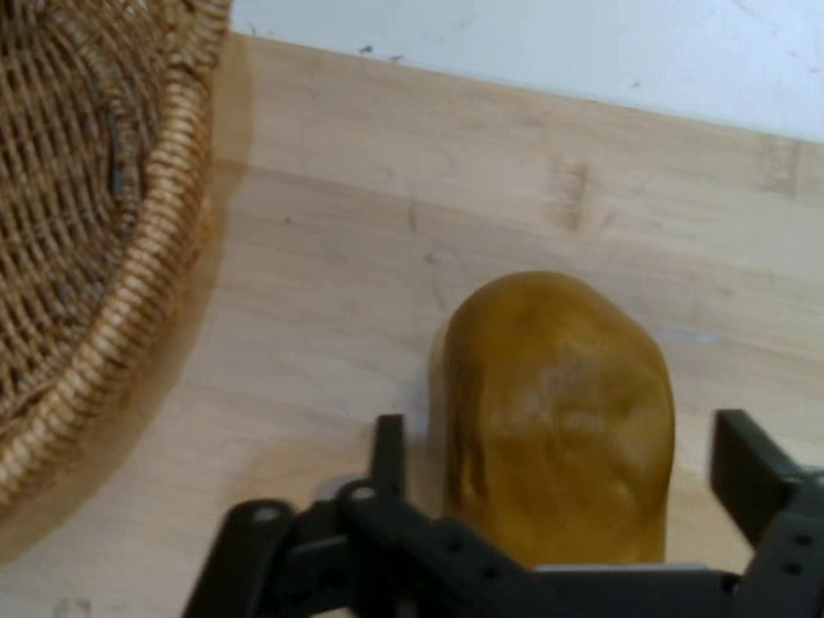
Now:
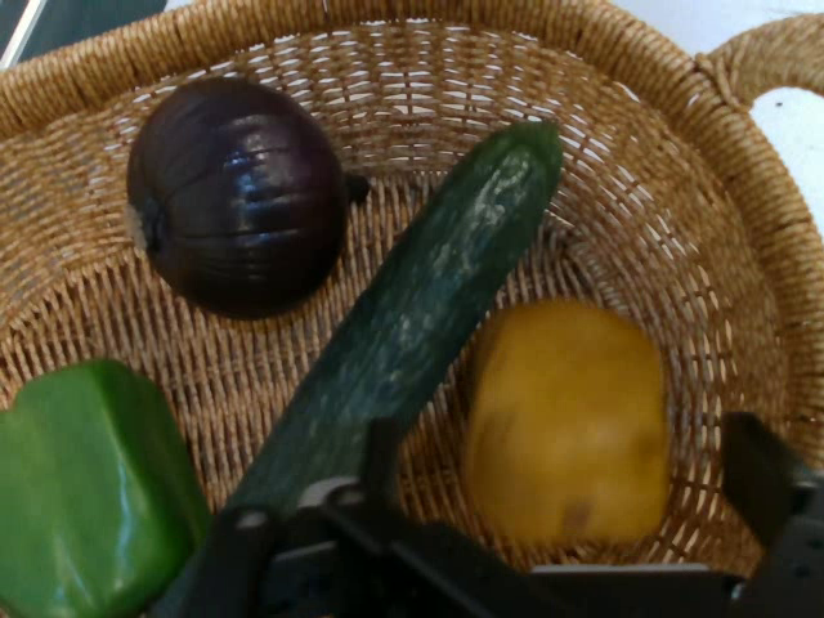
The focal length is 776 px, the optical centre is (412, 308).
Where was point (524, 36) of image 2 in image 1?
out of view
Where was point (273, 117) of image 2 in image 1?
out of view
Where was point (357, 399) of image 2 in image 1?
out of view
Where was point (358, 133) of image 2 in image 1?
out of view
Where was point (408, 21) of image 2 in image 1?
out of view
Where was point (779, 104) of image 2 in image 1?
out of view
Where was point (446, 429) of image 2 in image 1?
out of view
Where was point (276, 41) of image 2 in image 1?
out of view
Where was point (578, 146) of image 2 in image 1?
out of view
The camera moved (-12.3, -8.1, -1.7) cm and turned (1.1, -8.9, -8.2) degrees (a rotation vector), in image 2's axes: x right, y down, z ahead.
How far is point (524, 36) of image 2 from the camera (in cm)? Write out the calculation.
Match in image 1: out of view, so can't triangulate
Estimated depth ~ 26.0 cm
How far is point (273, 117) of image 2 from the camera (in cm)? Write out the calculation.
Match in image 1: out of view, so can't triangulate
Estimated depth ~ 24.7 cm
